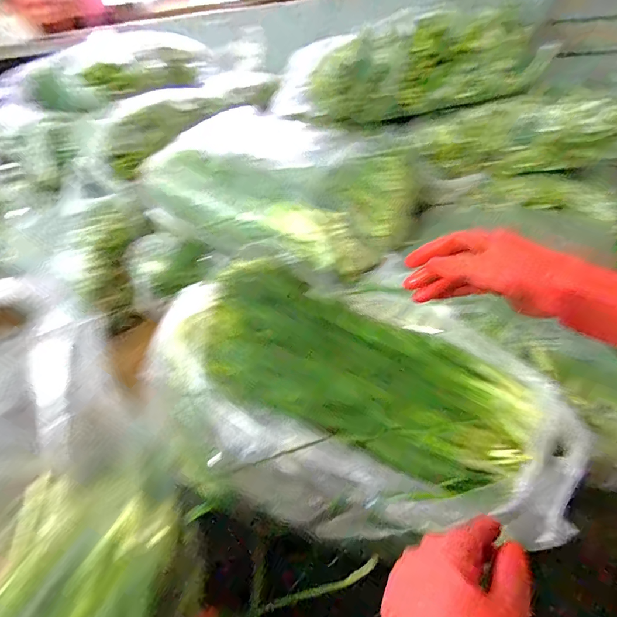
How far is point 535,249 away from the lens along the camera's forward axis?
0.353m

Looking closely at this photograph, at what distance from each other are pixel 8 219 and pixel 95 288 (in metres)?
0.435

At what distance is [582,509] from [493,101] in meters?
0.880

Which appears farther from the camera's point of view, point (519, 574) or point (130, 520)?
point (130, 520)

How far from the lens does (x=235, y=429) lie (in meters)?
0.542

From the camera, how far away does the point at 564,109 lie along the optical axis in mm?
871

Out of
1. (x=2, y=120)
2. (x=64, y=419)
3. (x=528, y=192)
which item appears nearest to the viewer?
(x=64, y=419)

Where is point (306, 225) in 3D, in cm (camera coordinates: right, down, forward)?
(-0.4, -16.2, 75.6)

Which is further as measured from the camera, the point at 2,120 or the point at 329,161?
the point at 2,120

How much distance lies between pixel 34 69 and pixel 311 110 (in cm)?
111.6

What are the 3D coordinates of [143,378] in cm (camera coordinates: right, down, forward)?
(-26.2, 11.2, 61.1)

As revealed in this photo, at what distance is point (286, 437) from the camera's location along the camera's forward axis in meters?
0.529

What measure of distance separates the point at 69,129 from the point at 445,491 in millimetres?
1442

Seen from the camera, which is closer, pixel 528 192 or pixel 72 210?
pixel 528 192

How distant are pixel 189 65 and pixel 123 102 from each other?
13.50 inches

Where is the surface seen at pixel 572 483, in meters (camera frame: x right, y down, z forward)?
(0.318, 0.211, 0.462)

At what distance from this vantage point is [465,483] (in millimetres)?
469

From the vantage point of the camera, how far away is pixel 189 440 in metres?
0.595

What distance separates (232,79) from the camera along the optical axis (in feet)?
4.775

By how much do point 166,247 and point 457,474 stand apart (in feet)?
2.711

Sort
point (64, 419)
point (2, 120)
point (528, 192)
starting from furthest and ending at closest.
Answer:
1. point (2, 120)
2. point (528, 192)
3. point (64, 419)

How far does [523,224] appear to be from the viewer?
95.6cm

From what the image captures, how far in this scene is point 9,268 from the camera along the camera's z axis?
1.255 meters
